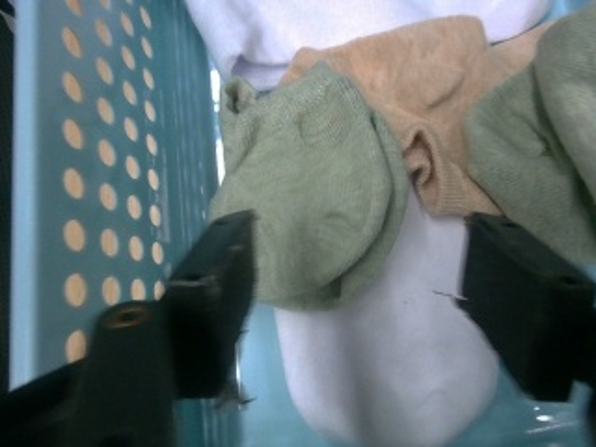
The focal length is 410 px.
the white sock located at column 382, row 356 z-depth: 14.1 centimetres.
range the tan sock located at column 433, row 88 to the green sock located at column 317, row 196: 6.8 centimetres.
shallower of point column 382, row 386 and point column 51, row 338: Point column 51, row 338.
